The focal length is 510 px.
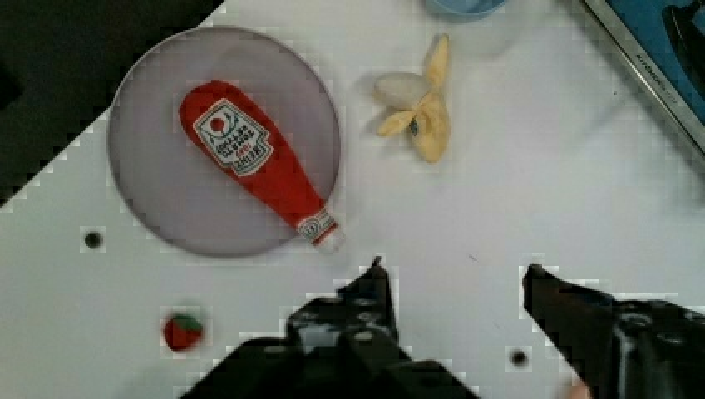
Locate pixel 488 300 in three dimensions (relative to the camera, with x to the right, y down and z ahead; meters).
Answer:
(0.136, 0.115, 0.552)

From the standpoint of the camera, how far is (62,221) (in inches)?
21.49

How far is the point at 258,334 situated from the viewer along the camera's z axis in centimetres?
55.1

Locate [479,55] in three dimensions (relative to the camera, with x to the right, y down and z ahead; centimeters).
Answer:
(12.6, -14.8, 55.1)

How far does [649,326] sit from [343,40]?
475 mm

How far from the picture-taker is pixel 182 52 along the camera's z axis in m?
0.508

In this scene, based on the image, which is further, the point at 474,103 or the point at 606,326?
the point at 474,103

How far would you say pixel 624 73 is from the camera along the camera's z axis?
0.554m

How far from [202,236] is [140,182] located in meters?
0.085

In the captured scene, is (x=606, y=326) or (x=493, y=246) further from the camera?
(x=493, y=246)

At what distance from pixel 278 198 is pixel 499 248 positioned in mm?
242

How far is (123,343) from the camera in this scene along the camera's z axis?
54.8 centimetres

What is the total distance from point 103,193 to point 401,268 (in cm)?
32.8

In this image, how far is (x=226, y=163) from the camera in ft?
1.633

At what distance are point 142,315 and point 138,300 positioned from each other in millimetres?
16

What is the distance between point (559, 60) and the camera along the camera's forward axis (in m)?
0.553

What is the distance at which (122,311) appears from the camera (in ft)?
1.801

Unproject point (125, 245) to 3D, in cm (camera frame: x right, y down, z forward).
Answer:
(-25.3, 5.5, 54.8)

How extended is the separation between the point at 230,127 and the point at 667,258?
1.573ft

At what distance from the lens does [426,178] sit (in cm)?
55.2
